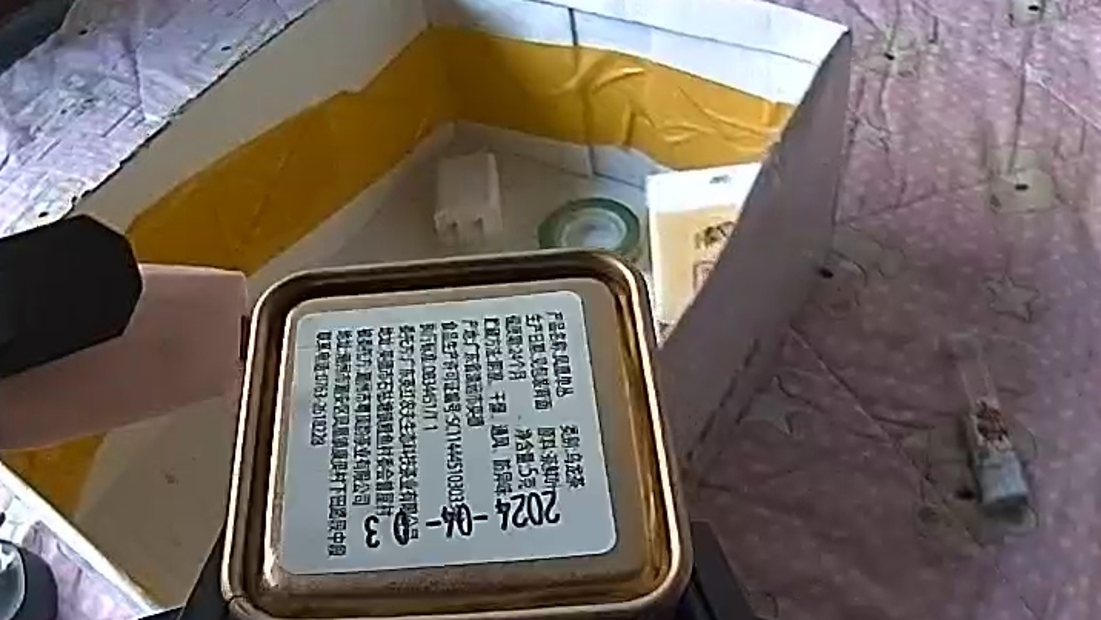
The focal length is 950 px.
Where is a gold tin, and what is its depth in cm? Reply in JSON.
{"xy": [472, 565], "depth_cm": 9.0}
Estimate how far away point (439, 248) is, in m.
0.46
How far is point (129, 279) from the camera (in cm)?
13.3
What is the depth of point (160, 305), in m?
0.14
